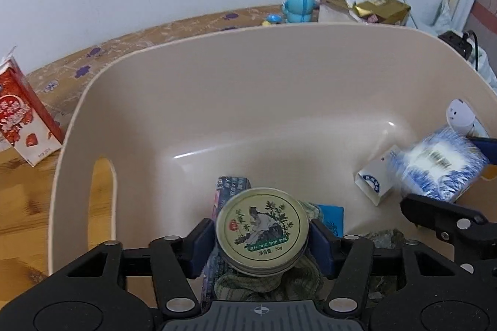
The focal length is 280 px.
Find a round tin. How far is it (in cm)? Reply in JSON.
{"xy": [261, 227], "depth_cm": 13.7}
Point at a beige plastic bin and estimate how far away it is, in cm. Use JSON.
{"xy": [288, 107], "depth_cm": 25.4}
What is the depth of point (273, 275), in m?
0.135
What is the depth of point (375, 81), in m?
0.245
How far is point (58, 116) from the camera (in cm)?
30.5
